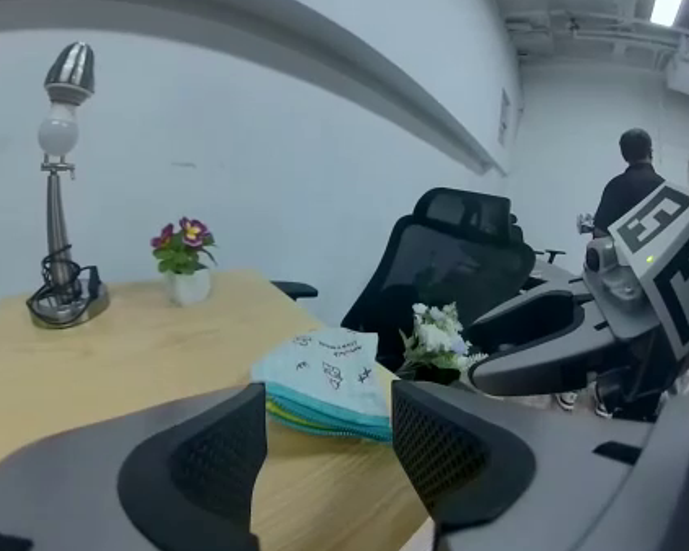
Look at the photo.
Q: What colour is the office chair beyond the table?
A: The office chair is black.
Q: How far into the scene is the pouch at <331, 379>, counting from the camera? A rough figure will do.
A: 22 cm
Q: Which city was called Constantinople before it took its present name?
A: Istanbul was formerly called Constantinople.
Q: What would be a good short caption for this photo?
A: Robot gripper at a wooden table
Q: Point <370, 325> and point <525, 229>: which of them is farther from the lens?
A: point <525, 229>
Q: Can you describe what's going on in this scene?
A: A robot gripper reaches over a wooden table toward a stack of fabric items with doodles on top. A lamp and a small potted plant stand on the table, with an office chair and more flowers just past it. Another robot gripper is on the right, and a person stands in the background.
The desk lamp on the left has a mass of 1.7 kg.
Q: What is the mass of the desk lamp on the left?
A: The desk lamp has a mass of 1.7 kg.
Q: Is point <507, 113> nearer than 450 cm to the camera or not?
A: yes
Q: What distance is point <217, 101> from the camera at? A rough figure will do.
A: 56 cm
